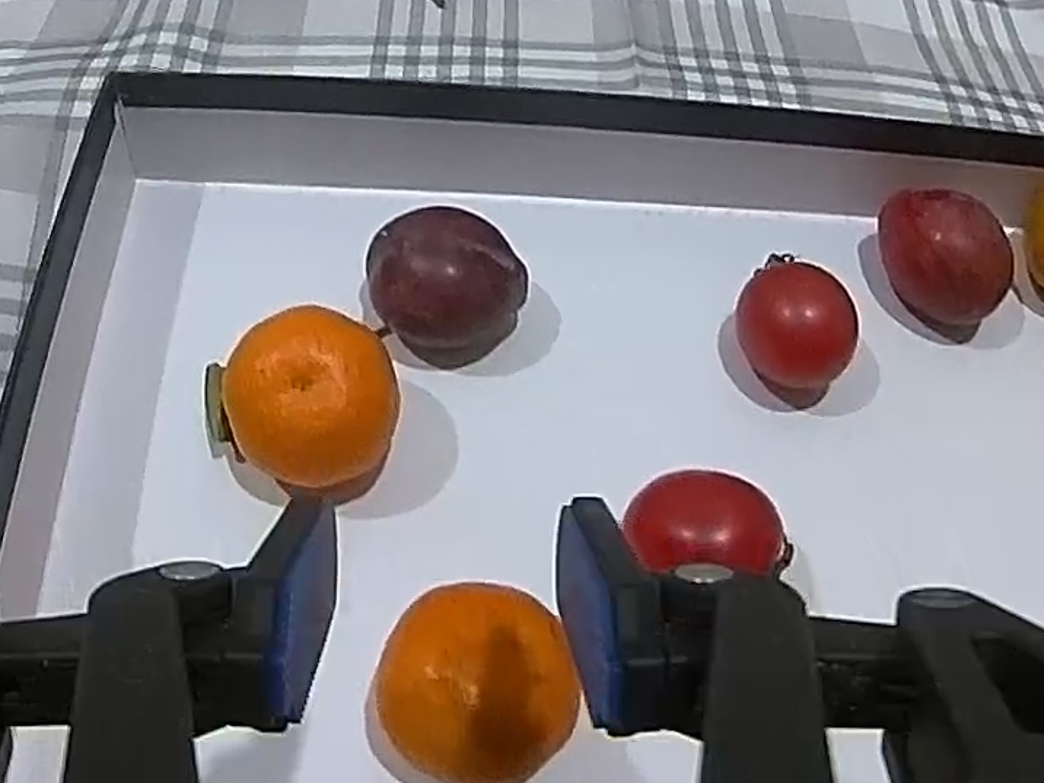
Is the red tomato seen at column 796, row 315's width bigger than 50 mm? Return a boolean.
False
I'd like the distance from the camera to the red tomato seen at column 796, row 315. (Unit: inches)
10.8 in
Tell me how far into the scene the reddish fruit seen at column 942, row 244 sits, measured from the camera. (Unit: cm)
29.1 cm
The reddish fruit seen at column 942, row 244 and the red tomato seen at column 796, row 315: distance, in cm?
5.7 cm
